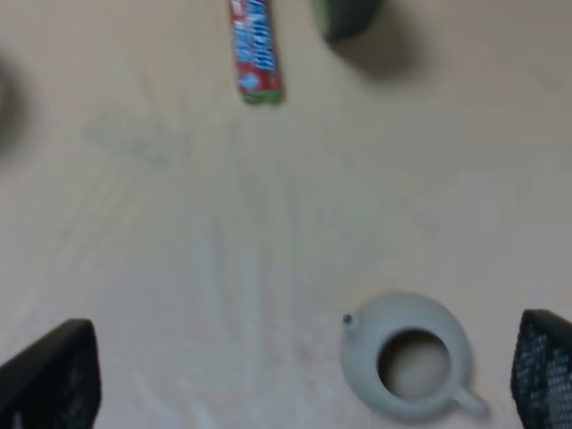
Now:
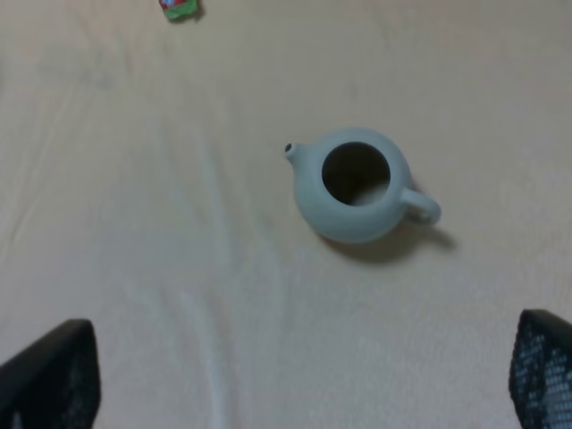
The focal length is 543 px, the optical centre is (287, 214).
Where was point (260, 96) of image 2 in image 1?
[326, 210]
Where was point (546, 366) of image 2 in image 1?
on the gripper
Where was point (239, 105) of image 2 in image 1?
[300, 216]
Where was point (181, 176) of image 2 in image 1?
[224, 285]
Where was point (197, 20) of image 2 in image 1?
[274, 105]
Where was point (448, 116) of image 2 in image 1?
[520, 277]
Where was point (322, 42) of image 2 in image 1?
[407, 161]
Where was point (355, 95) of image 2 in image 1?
[428, 231]
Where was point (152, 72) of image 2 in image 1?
[213, 158]
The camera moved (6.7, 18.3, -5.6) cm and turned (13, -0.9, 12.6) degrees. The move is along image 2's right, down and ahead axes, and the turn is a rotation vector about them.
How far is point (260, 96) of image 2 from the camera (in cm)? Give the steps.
In image 1: (326, 210)
Lens distortion: small
With the camera's turn undone = (326, 210) rotated by (-13, 0.9, -12.6) degrees = (347, 325)
Disparity in y = 325 - 96 = 229 px
Pixels from centre = 325 - 214 = 111 px
Depth = (focal length · move down - pixels from centre · move ahead) / disparity = (543 · 18.3 - 111 · (-5.6)) / 229 = (9936.9 - (-621.6)) / 229 = 10558.5 / 229 = 46.1 cm
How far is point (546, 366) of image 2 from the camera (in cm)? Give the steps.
In image 1: it moves with the camera, so can't triangulate
Depth by eye ≈ 10.2 cm
